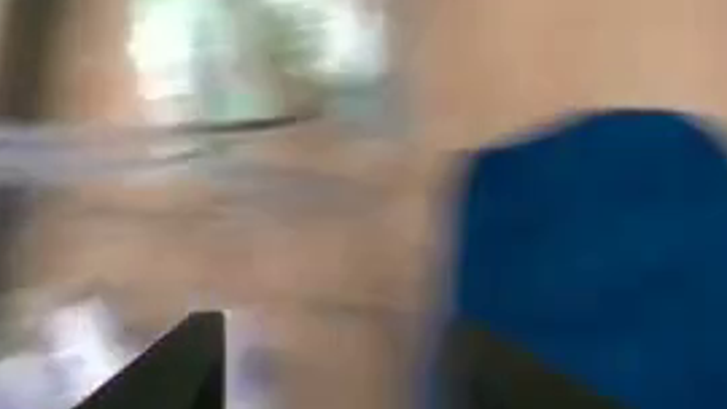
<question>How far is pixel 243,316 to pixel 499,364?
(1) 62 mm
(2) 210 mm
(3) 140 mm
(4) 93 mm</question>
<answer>2</answer>
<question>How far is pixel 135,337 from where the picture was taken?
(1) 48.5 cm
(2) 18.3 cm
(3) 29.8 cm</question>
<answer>3</answer>
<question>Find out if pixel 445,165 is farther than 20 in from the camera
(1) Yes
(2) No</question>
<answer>2</answer>
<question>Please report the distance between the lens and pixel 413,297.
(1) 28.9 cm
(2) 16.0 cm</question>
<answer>1</answer>
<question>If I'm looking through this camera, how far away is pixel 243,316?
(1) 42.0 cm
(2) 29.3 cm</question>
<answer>2</answer>
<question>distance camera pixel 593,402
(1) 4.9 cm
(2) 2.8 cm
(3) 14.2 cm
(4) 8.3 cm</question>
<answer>4</answer>
